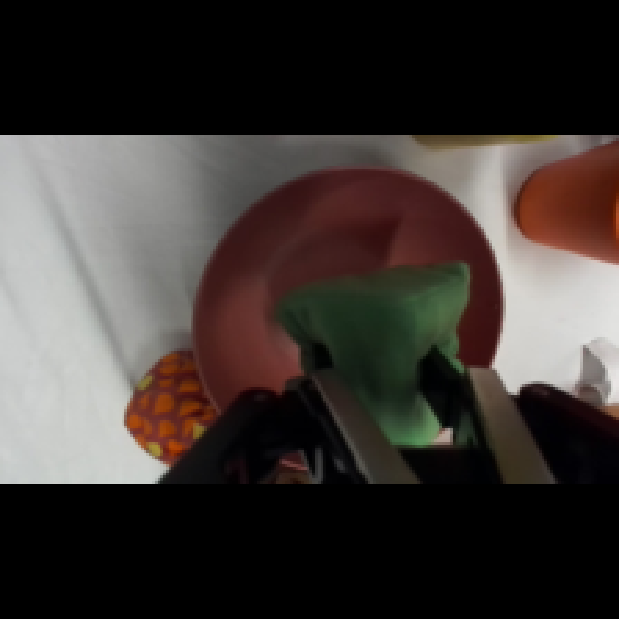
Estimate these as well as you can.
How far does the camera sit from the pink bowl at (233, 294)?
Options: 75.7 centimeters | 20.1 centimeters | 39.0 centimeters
20.1 centimeters
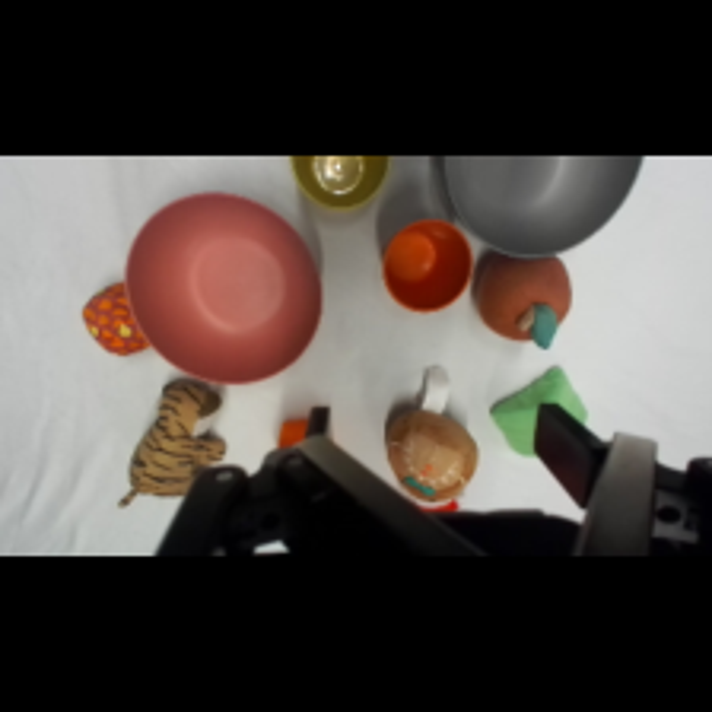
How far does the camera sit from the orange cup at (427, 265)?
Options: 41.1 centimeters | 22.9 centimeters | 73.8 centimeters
41.1 centimeters
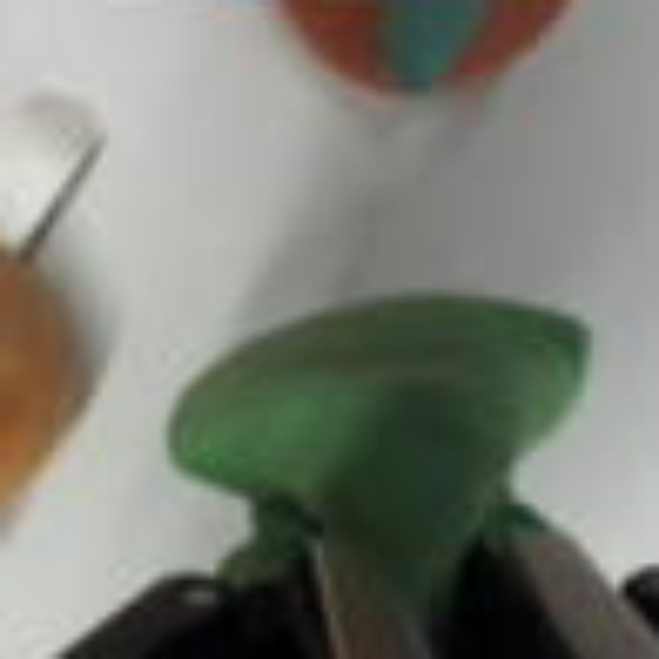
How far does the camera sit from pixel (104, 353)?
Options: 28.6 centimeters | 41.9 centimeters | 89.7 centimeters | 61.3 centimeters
28.6 centimeters
